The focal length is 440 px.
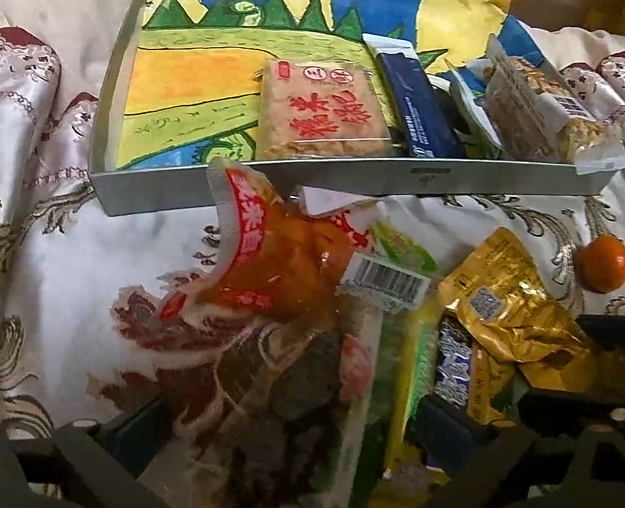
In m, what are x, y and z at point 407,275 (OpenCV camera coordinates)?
(0.037, 0.008, 0.171)

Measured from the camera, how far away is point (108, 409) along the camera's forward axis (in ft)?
0.470

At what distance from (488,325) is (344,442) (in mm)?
84

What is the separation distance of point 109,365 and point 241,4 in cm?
33.8

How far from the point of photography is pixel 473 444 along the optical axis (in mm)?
102

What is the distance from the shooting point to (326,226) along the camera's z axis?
0.201 m

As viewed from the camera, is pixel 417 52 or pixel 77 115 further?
pixel 417 52

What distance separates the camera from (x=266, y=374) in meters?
0.167

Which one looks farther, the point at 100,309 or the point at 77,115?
the point at 77,115

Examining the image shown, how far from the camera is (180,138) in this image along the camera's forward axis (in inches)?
10.56

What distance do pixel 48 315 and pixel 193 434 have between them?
88 mm

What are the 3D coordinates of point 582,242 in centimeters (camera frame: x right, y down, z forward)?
(17.5, -1.1, 24.9)

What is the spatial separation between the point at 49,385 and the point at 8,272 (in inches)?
2.62

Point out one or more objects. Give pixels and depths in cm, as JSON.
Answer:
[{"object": "orange-red packet", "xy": [286, 262], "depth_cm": 17.6}, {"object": "grey metal tray", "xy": [352, 181], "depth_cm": 23.8}, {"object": "small orange", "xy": [603, 263], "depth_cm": 22.2}]

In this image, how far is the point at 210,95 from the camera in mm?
295

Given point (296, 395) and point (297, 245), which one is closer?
point (296, 395)

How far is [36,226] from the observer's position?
8.19 inches

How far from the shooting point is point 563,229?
25.2 cm
